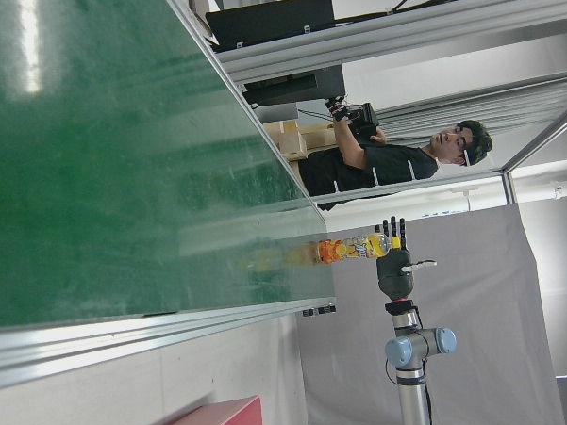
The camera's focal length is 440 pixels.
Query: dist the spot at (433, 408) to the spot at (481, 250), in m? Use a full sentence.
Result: Going straight from the spot at (433, 408) to the spot at (481, 250) covers 0.62 meters.
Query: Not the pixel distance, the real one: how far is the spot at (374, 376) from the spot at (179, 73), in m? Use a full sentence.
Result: The distance from the spot at (374, 376) to the spot at (179, 73) is 1.58 meters.
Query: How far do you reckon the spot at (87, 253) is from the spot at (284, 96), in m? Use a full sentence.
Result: The distance of the spot at (87, 253) from the spot at (284, 96) is about 1.19 meters.
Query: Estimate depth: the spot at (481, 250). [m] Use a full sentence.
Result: The depth of the spot at (481, 250) is 1.67 meters.
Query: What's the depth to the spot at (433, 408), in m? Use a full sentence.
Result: Along the camera's viewing axis, the spot at (433, 408) is 1.62 meters out.
